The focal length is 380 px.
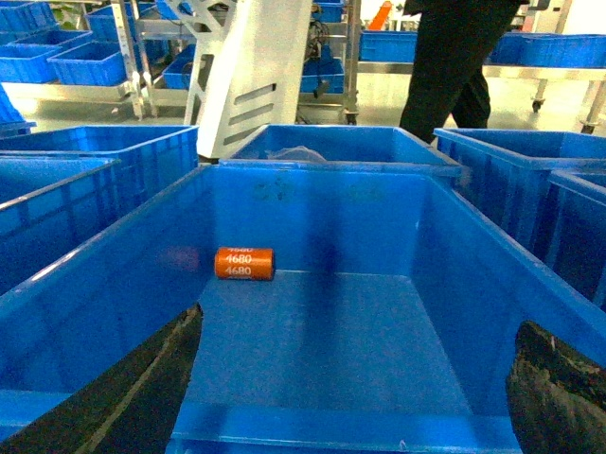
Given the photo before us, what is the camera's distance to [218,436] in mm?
141

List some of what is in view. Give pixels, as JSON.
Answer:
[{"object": "blue crate", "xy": [312, 181]}]

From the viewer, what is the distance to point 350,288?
526mm

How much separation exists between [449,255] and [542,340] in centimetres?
33.6

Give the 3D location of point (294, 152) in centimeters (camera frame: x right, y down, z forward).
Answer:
(-3.0, -16.7, 76.7)

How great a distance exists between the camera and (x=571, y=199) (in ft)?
1.575

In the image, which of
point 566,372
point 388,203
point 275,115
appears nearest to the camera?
point 566,372

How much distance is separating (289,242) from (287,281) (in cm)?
5.6

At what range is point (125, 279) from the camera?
302mm

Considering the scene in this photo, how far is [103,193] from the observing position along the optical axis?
518 millimetres

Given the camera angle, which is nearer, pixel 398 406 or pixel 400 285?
pixel 398 406

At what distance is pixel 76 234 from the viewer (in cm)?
45.6

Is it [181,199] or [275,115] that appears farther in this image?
[275,115]

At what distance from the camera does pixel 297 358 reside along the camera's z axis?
0.399m

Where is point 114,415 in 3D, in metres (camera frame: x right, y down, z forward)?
(-0.034, 0.031, 0.066)

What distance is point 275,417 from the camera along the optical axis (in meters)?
0.146

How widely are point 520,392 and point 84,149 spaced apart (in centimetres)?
110.1

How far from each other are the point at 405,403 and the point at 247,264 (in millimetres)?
270
